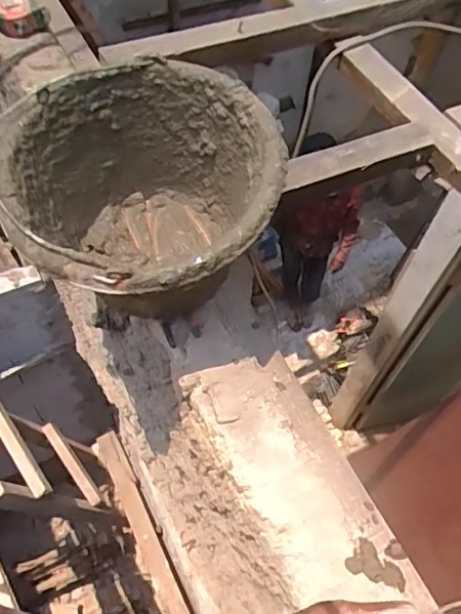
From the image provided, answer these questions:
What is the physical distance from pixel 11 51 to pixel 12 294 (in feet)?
3.44

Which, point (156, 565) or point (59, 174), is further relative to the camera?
point (156, 565)

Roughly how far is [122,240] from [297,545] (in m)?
0.37

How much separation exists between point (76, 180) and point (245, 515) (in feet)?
1.24

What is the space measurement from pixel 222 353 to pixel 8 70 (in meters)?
0.56

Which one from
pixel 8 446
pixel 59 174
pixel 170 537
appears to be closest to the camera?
pixel 59 174

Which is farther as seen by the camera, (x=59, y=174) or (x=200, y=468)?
(x=200, y=468)

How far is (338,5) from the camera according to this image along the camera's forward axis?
1.05m

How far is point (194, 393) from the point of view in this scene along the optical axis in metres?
0.58

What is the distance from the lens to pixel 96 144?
607 millimetres

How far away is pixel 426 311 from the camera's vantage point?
2.62 m

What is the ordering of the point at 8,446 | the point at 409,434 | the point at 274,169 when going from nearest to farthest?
the point at 274,169 → the point at 8,446 → the point at 409,434

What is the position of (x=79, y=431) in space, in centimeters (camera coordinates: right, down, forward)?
(-71.2, 58.5, 267.2)

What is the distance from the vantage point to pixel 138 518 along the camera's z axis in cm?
113.5

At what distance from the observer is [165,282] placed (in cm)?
45.5

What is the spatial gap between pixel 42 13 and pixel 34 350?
1.40 metres

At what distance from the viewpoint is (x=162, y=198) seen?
0.68 metres

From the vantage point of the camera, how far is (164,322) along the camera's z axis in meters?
0.62

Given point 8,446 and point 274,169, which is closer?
point 274,169

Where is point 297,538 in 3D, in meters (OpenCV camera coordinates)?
(0.060, 0.209, 0.509)

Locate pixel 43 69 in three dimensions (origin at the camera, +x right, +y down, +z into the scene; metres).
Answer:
(-0.273, -0.347, 0.847)

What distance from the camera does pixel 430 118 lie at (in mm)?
1013

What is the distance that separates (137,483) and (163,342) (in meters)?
0.63
